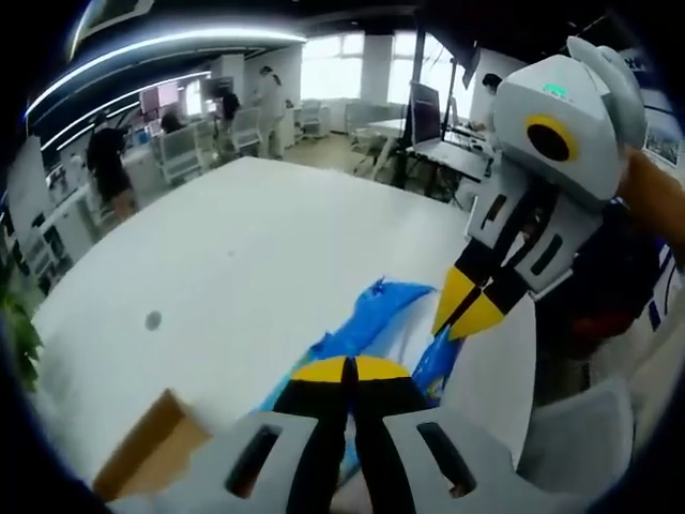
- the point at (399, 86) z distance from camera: 347.6cm
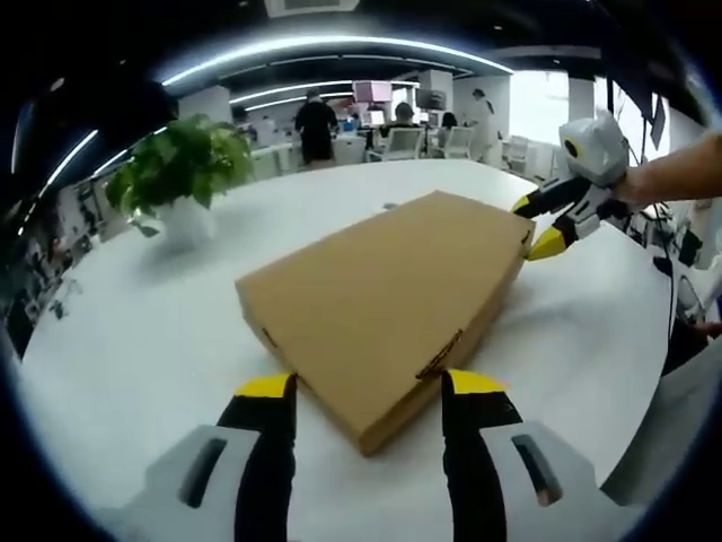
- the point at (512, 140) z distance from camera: 351.1cm
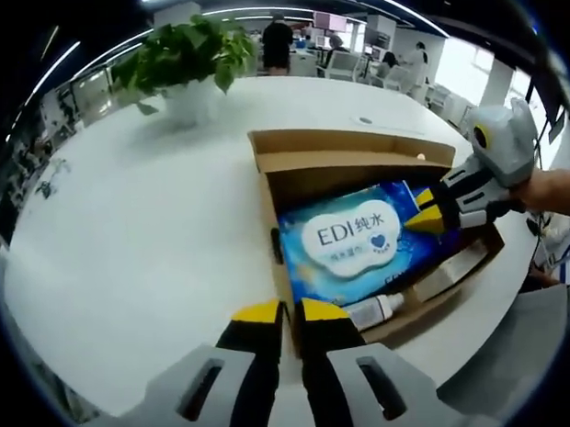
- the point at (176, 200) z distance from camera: 26.8cm
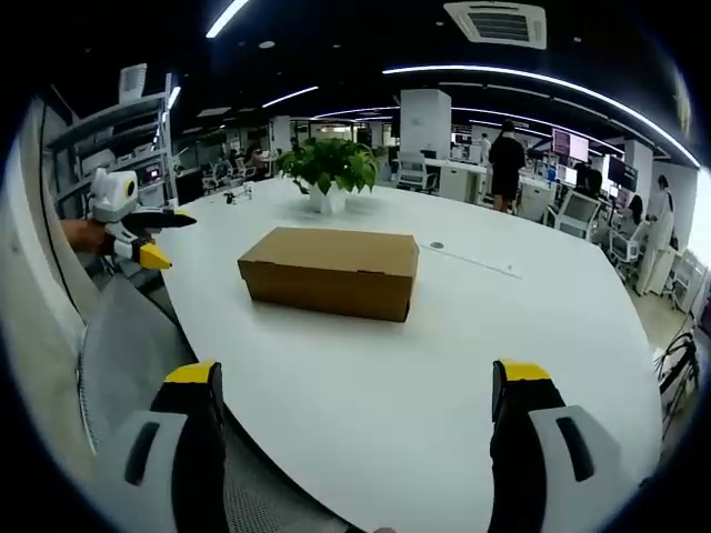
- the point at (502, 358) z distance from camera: 28.0cm
